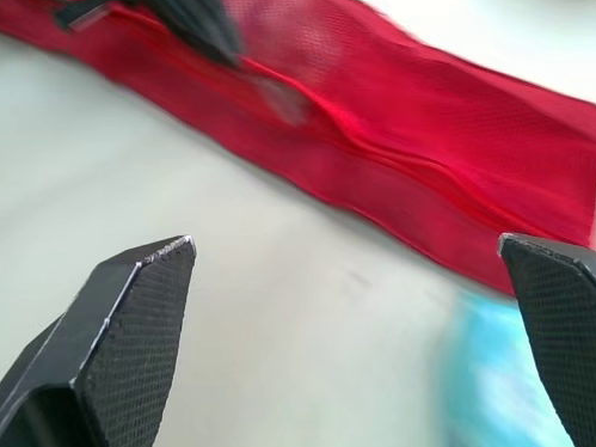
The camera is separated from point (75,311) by 7 cm.
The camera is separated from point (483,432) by 18 cm.
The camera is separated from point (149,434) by 7 cm.
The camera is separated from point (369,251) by 24 cm.
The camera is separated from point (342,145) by 26 cm.
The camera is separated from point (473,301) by 22 cm.
